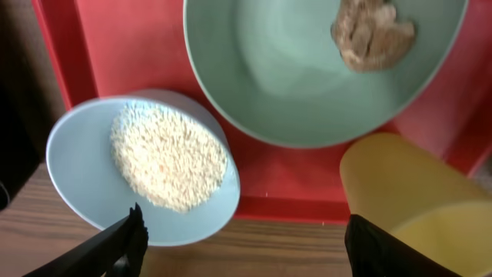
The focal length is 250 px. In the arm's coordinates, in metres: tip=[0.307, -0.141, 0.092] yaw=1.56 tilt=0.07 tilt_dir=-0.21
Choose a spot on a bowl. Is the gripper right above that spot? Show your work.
Bowl: pixel (280, 85)
Going straight down, the gripper lands at: (247, 117)
Offset right in the image: about 0.023 m
Offset up in the image: about 0.025 m
Image right, in the arm's axes = (cos(yaw), sin(yaw)) = (cos(1.56), sin(1.56)) = (0.011, 1.000)
Image up, in the arm's axes = (-sin(yaw), cos(yaw)) = (-1.000, 0.011)
Move = offset right * image right + offset up * image up = 0.023 * (0.011, 1.000) + 0.025 * (-1.000, 0.011) = (-0.025, 0.023) m
New position = tip + move = (0.307, -0.141) + (-0.025, 0.023) = (0.282, -0.118) m
Distance to move = sqrt((-0.025)^2 + 0.023^2) = 0.034 m
Lined up (within 0.02 m)? 0.034 >= 0.02, so no
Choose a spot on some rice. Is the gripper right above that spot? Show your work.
Rice: pixel (170, 157)
Going straight down, the gripper lands at: (247, 117)
Offset right in the image: about -0.056 m
Offset up in the image: about -0.027 m
Image right, in the arm's axes = (cos(yaw), sin(yaw)) = (cos(1.56), sin(1.56)) = (0.011, 1.000)
Image up, in the arm's axes = (-sin(yaw), cos(yaw)) = (-1.000, 0.011)
Move = offset right * image right + offset up * image up = -0.056 * (0.011, 1.000) + (-0.027) * (-1.000, 0.011) = (0.026, -0.056) m
New position = tip + move = (0.307, -0.141) + (0.026, -0.056) = (0.333, -0.197) m
Distance to move = sqrt(0.026^2 + (-0.056)^2) = 0.062 m
Lined up (within 0.02 m)? 0.062 >= 0.02, so no
